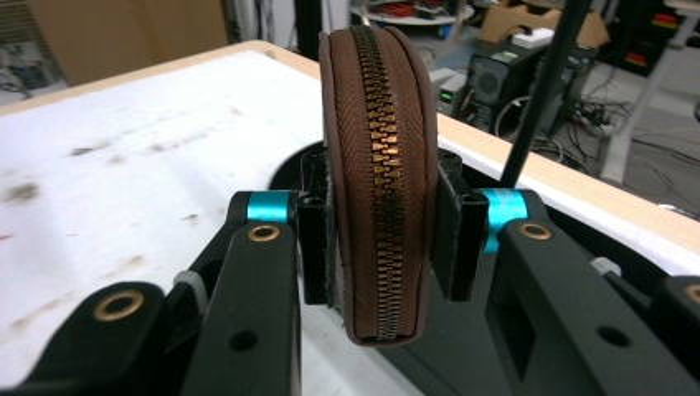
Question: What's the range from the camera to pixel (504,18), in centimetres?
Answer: Depth: 209.6 centimetres.

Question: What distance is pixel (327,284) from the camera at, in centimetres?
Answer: Pixel (327,284) sits about 8.9 centimetres away.

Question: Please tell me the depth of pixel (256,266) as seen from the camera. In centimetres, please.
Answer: Maybe 6.3 centimetres.

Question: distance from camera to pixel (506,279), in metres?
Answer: I'd say 0.076 metres.

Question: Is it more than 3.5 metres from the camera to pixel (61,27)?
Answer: No

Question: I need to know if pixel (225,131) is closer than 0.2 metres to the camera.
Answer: No

